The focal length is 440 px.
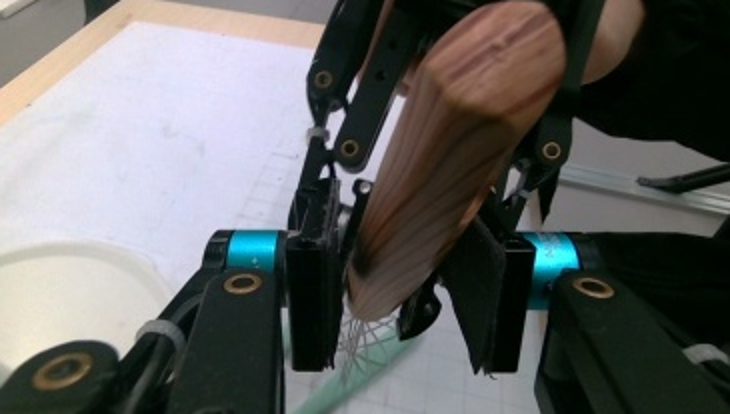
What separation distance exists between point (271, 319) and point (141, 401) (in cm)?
1.9

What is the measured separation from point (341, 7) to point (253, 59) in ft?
1.365

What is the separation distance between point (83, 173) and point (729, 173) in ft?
5.321

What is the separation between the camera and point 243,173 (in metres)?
0.387

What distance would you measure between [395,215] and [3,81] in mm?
1902

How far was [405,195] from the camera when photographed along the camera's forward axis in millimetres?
71

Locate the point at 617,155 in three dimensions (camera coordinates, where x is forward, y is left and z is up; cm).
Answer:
(143.5, -82.1, 17.0)

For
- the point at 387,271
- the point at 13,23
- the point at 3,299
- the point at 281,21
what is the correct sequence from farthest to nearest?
the point at 13,23
the point at 281,21
the point at 3,299
the point at 387,271

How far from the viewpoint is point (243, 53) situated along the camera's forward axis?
0.516 metres

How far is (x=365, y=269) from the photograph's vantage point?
9.1 centimetres

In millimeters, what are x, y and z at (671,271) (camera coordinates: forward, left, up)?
(379, -260, -54)

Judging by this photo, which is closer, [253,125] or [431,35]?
[431,35]

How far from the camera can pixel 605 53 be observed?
6.98 inches

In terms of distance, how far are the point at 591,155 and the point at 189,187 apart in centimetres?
138.2

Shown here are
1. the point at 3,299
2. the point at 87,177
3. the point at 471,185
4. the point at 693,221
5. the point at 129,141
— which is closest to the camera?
the point at 471,185

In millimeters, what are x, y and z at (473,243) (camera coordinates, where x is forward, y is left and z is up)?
(85, -21, -7)

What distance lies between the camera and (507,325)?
0.256 feet

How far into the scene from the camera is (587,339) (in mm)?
60

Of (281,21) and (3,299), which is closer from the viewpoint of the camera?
(3,299)

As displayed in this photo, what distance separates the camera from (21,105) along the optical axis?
0.424m

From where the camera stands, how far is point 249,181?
1.253 feet

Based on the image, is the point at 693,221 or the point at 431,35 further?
the point at 693,221

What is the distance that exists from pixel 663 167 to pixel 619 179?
170 mm
